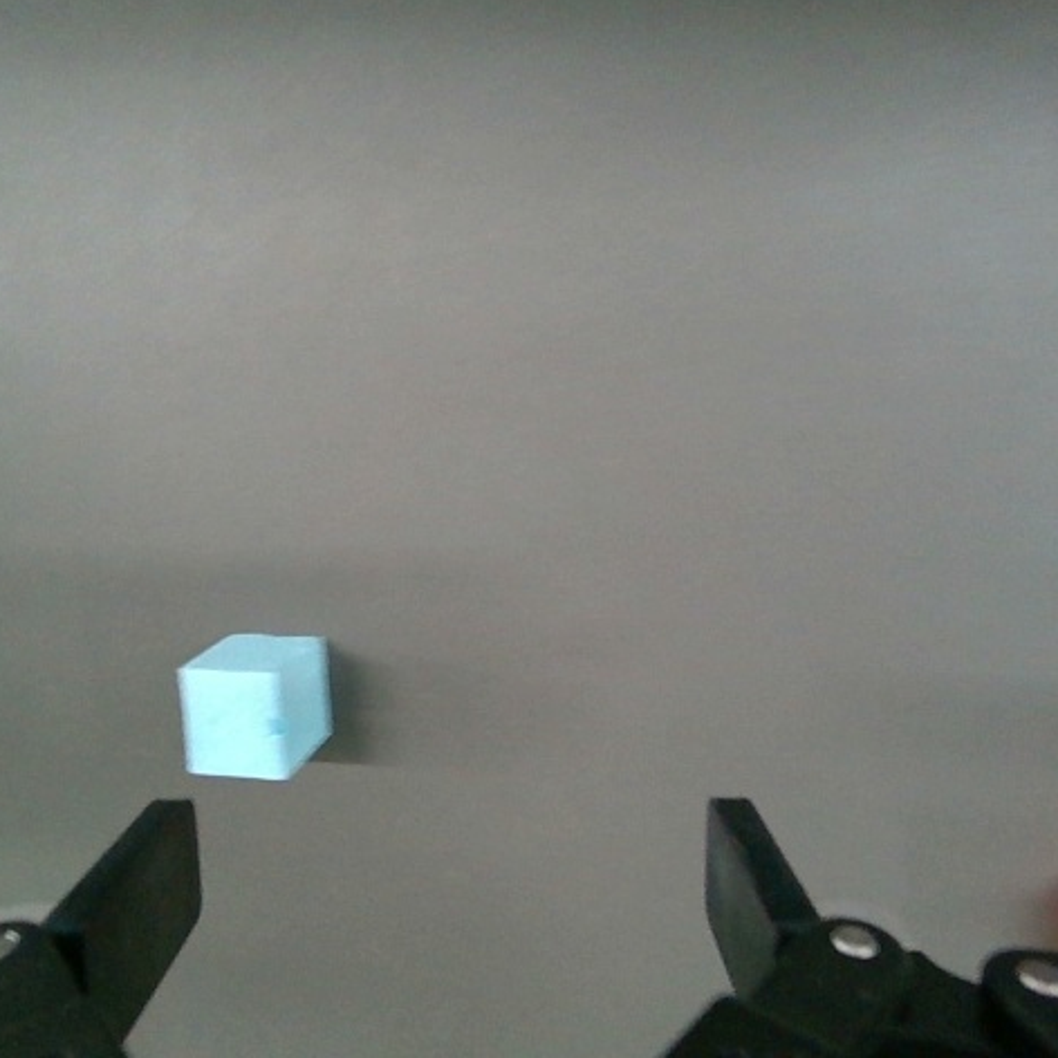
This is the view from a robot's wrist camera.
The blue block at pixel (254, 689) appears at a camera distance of 45 centimetres.
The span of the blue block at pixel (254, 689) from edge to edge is 8 centimetres.
